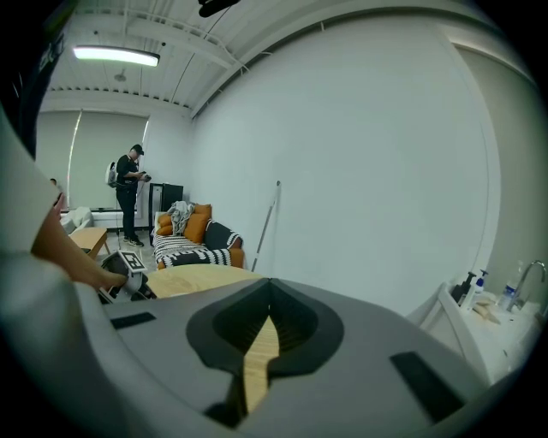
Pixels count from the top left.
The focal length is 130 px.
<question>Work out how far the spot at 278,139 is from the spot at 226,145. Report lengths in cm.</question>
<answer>78.7</answer>
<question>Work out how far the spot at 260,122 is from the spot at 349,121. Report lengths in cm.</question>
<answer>72.2</answer>
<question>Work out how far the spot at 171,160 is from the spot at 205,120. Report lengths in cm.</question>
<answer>110.2</answer>
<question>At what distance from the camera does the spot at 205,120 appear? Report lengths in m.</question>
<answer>1.916</answer>
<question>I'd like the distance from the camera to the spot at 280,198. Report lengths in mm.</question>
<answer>836</answer>
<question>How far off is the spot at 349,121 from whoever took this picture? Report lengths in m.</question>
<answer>0.527</answer>
